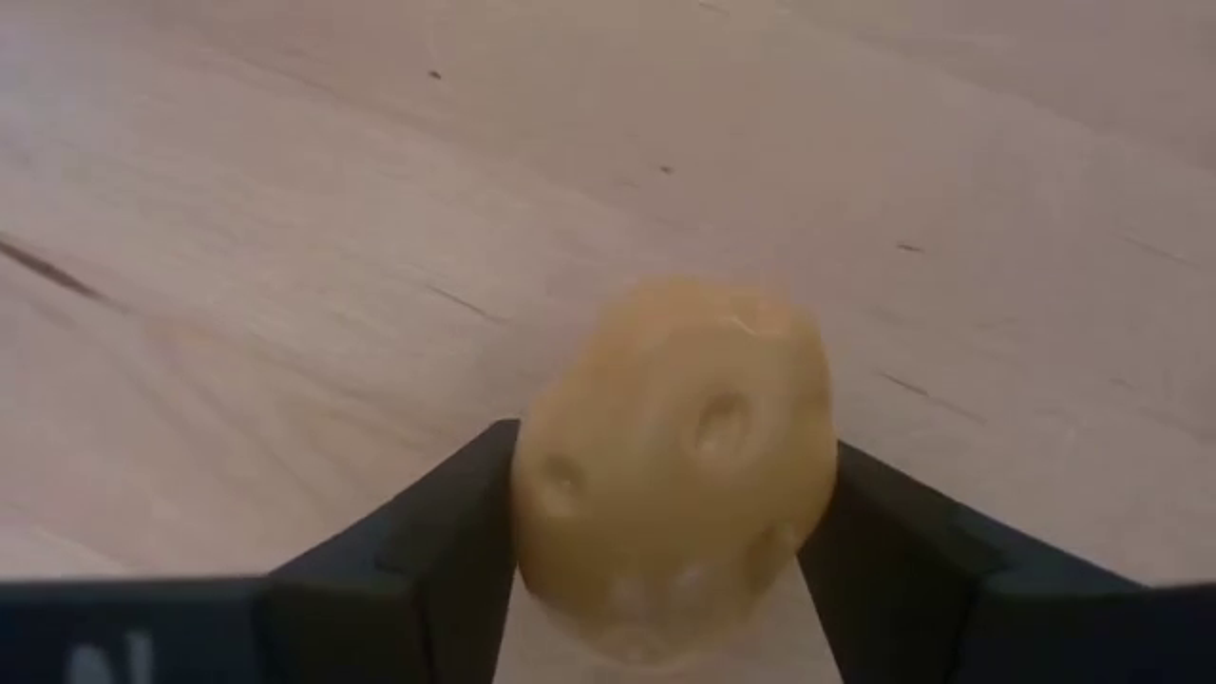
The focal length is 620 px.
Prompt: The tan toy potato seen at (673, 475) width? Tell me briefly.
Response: Something like 2.3 inches.

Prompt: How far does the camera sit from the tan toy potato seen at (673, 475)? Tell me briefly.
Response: 3.3 inches, roughly.

